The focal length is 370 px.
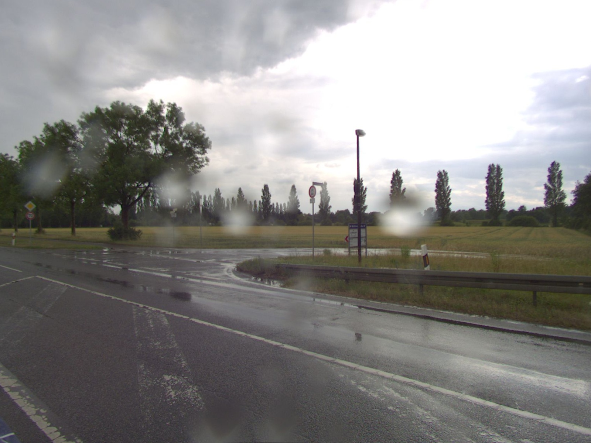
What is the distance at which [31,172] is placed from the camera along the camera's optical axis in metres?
47.4

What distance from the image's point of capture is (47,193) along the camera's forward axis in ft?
124

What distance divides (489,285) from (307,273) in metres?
4.74

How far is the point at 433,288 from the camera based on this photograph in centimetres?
889

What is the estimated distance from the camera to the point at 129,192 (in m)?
28.3

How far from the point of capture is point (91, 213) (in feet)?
140

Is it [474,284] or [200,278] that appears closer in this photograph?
[474,284]

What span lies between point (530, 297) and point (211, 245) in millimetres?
26991

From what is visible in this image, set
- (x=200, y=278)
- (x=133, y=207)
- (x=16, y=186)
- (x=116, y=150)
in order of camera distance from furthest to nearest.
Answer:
(x=16, y=186) > (x=133, y=207) > (x=116, y=150) > (x=200, y=278)

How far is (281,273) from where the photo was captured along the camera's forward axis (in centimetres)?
1175

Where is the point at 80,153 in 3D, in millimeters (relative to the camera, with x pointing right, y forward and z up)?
(-18188, 29966, 5585)

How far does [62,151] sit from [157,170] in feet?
28.1

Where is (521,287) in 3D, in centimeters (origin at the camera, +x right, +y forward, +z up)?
(406, 696, -115)

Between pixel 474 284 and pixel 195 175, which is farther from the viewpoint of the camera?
pixel 195 175

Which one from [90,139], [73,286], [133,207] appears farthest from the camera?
[133,207]

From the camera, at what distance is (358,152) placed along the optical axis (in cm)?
1316

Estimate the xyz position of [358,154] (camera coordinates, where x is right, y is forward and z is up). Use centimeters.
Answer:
(222, 1324, 231)

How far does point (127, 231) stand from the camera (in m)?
32.6

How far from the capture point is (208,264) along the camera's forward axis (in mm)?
15392

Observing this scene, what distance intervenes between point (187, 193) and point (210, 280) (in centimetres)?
2223

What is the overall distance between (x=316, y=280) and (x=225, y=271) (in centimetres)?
424

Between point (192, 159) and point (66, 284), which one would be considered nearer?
point (66, 284)

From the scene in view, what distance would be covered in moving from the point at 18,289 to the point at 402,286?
30.1 feet
